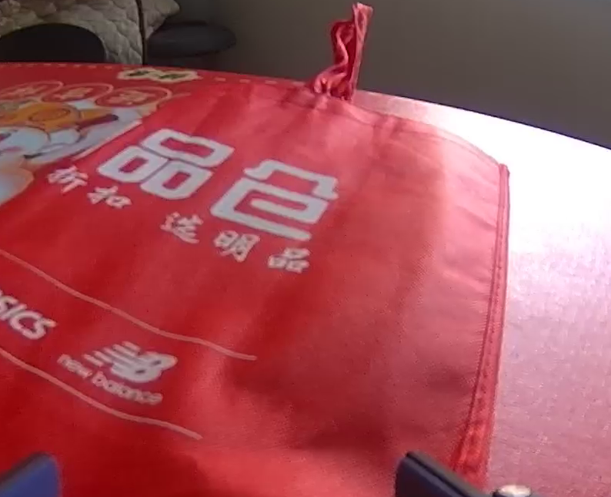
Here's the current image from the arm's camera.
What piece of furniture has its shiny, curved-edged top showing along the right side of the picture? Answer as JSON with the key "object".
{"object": "table"}
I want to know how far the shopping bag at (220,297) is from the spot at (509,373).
0.116 m
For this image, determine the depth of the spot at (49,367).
0.173 m
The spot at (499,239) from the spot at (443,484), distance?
0.179 m
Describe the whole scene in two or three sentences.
A red fabric bag printed with white Chinese characters, brand logos and a colourful cartoon lies flat, with light shining on the smooth surface to its right. Cream quilted fabric is visible in the background at the upper left. Dark gripper tips poke in along the bottom edge.
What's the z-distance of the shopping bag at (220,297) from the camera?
0.215 m
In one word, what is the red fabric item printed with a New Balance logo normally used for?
Carrying
